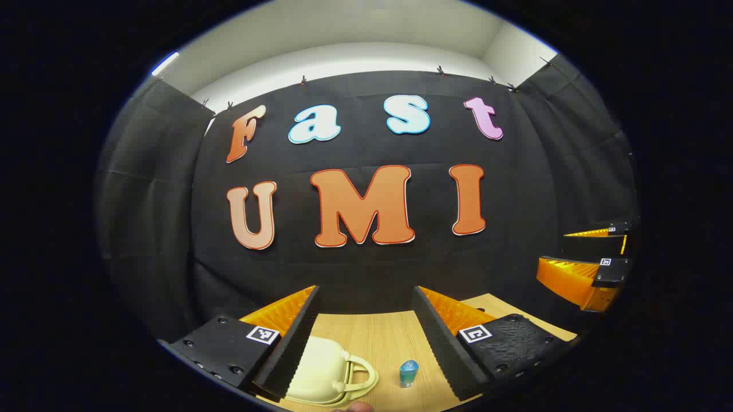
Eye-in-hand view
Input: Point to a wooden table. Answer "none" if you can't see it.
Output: (383, 337)
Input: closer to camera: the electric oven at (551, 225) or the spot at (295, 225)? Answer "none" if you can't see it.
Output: none
